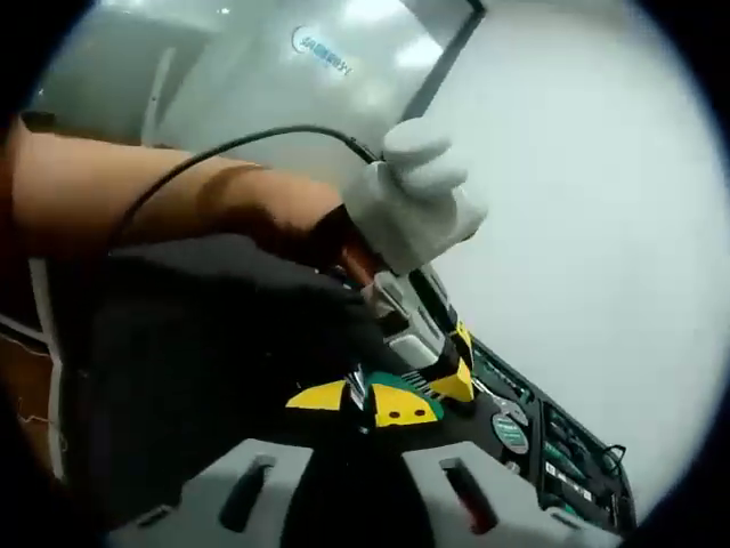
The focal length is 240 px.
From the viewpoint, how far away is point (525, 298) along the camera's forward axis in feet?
1.646

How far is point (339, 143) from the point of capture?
0.729 m

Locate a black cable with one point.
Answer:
[228, 146]

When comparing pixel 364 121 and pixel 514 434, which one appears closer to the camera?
pixel 514 434

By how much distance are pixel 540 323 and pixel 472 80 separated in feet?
2.967

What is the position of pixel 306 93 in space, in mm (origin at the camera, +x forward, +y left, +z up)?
(561, 170, 541)

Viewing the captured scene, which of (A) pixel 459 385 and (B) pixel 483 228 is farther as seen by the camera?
(B) pixel 483 228

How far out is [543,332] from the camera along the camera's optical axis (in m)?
0.454

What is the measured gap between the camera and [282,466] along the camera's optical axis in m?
0.047

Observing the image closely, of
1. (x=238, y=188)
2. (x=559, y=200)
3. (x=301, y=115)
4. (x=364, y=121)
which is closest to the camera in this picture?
(x=238, y=188)

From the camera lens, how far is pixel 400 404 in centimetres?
8.6

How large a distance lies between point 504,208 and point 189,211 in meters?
0.683

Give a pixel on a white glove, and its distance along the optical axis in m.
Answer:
(413, 200), 0.118 m

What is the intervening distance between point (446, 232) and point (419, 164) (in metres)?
0.039

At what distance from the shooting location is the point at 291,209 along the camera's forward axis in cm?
14.5

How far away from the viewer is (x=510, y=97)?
1.806 feet

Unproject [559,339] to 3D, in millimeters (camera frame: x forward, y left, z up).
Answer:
(420, -473, -160)

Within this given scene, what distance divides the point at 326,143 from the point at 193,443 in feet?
2.670

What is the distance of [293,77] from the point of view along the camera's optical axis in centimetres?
50.9
